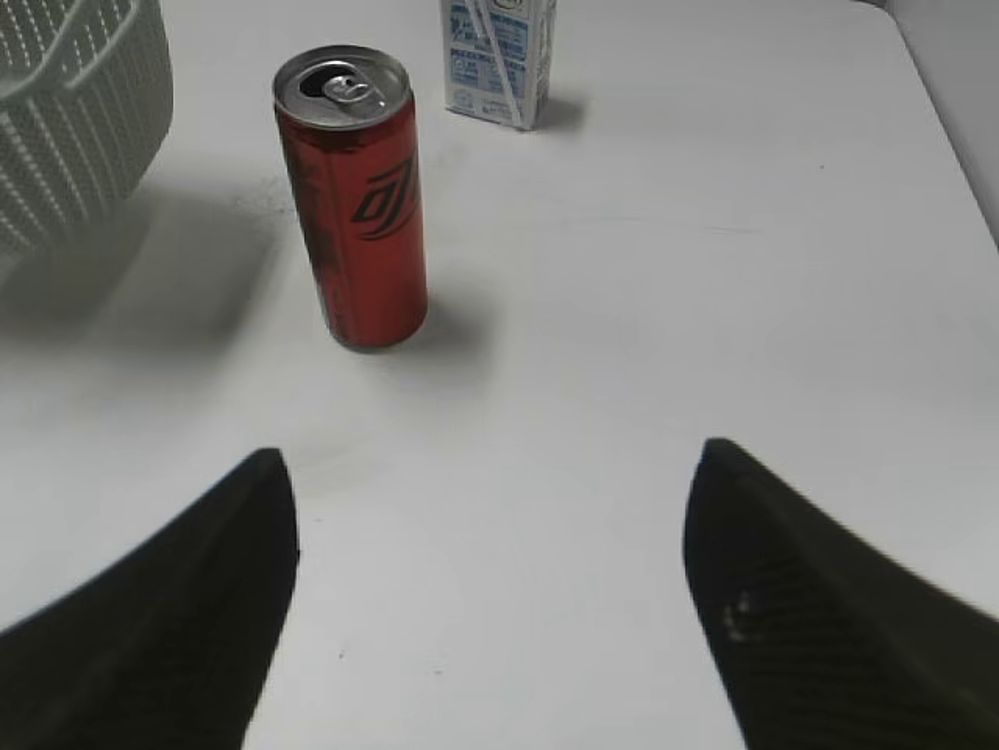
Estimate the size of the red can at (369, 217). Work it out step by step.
Actual size ≈ 13.9 cm
Opposite edges: (331, 47), (397, 343)
Size in pixels = sqrt((397 - 331)^2 + (343 - 47)^2) = 303 px
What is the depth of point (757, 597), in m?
0.096
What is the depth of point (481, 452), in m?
0.343
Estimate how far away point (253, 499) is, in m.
0.100
